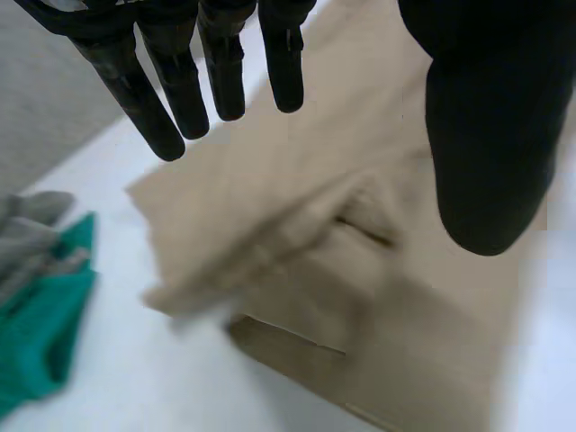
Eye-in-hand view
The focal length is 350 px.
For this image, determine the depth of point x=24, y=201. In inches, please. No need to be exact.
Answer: about 19 inches
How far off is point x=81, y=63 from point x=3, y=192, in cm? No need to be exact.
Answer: about 26 centimeters
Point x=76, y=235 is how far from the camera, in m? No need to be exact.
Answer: about 0.47 meters
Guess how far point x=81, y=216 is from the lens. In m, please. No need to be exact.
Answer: about 0.48 meters
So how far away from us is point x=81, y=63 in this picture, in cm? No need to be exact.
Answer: about 60 centimeters
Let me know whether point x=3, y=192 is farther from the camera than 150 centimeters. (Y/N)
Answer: N
